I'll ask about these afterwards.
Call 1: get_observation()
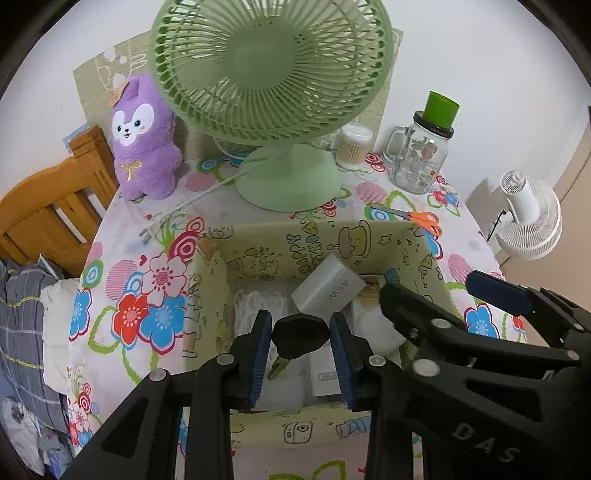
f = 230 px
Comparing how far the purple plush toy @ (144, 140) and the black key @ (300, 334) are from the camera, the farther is the purple plush toy.
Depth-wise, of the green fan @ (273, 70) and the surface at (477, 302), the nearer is the green fan @ (273, 70).
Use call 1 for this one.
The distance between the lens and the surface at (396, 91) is 32.8 centimeters.
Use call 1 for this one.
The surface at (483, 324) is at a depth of 23.9 centimeters.
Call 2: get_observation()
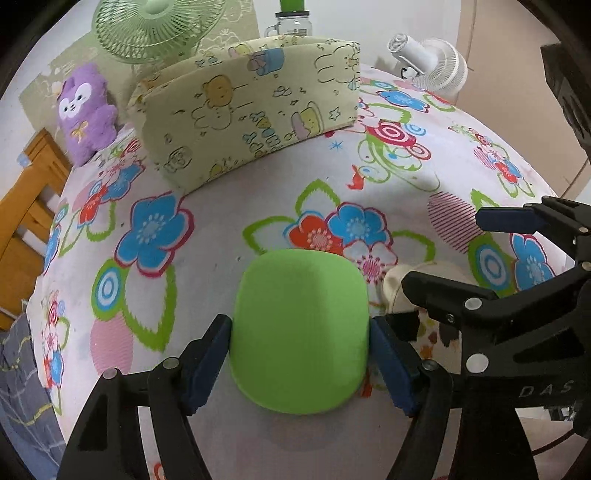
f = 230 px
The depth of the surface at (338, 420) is 9.9 centimeters.
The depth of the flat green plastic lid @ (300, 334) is 11.3 centimeters.
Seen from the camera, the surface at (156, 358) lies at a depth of 11.8 centimeters.
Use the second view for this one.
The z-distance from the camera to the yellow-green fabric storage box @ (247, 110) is 14.4 centimeters.
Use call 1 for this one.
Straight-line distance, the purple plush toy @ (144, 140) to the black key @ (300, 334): 34.8 centimeters.
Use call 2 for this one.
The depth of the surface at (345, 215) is 15.9 centimeters.
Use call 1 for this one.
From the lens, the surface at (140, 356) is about 19.7 centimeters away.
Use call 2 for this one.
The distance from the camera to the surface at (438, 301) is 8.4 centimeters.
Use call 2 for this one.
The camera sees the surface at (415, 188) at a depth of 16.9 centimeters.
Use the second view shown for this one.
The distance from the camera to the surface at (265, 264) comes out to 13.4 centimeters.
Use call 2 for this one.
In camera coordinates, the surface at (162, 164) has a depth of 14.0 centimeters.
